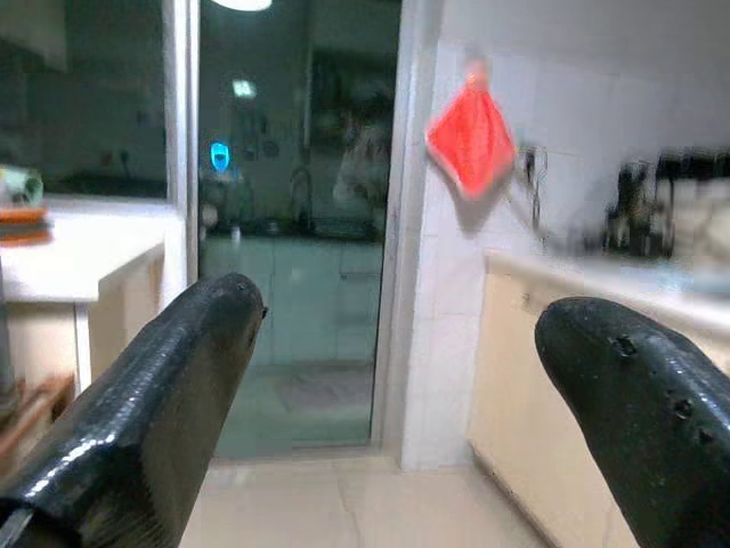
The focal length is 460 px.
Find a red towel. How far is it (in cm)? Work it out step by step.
Pixel: (470, 142)
Opposite edges: (450, 106), (501, 173)
Apparent span = √((501 - 450)² + (173 - 106)²) = 84 px
Actual span ≈ 22.3 cm
Depth = focal length · actual span / apparent span = 460 · 22.3 / 84 = 122.1 cm
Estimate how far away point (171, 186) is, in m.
1.187
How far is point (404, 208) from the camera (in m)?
1.361
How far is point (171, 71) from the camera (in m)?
1.133
